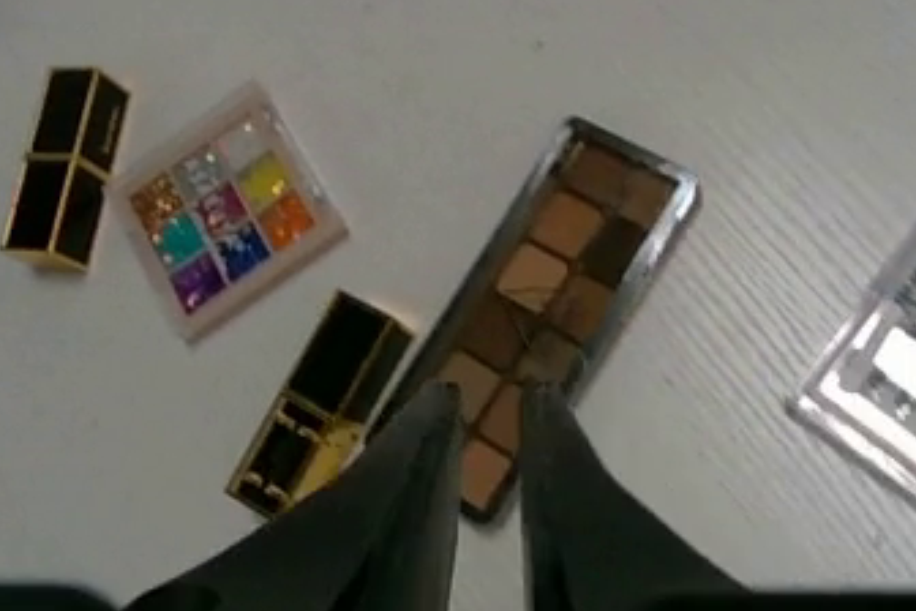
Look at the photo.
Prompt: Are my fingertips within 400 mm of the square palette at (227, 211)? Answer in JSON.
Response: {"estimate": true}

